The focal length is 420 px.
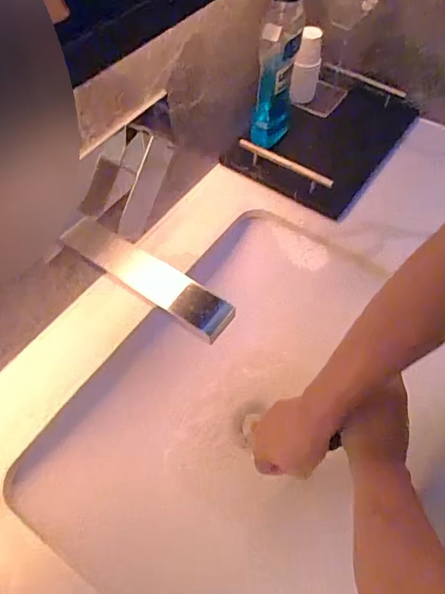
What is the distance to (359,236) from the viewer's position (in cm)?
58.6

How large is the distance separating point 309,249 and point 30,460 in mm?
437

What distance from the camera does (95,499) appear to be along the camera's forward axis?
17.73 inches

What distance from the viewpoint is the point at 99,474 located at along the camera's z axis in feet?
1.54

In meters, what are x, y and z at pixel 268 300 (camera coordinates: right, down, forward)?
(0.069, 0.005, 0.626)

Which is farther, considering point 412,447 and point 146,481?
point 146,481

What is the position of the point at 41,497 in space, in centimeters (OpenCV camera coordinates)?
(-17.9, 19.7, 41.7)

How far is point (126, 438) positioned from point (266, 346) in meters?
0.23

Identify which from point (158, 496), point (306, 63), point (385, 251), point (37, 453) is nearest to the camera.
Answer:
point (37, 453)

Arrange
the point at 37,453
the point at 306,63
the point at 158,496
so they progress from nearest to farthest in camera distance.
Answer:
the point at 37,453 < the point at 158,496 < the point at 306,63

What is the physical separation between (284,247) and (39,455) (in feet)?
1.33

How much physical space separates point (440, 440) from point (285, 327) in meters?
0.25

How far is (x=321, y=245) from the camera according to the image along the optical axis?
1.977 feet

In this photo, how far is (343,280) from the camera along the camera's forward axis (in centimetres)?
60.0

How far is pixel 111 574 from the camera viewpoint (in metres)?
0.40

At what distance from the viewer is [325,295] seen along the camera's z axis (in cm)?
60.9

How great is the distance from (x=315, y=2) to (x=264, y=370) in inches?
20.15

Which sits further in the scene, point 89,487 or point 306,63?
point 306,63

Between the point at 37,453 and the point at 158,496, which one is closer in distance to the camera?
the point at 37,453

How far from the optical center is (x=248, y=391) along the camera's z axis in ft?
1.96

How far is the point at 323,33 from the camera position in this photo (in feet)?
2.03

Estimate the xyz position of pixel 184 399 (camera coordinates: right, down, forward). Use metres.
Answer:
(-0.051, 0.139, 0.570)

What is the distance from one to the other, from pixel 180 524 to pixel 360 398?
258 millimetres
